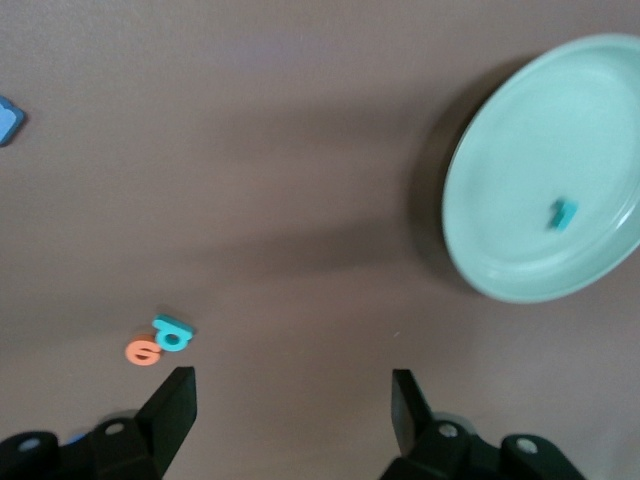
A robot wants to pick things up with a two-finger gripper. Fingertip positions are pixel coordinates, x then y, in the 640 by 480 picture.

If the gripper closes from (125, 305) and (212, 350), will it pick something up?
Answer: Yes

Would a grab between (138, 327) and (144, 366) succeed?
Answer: Yes

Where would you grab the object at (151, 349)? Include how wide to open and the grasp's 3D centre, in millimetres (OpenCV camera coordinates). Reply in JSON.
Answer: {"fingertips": [[115, 367], [180, 297]], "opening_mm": 86, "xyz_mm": [-139, 73, 306]}

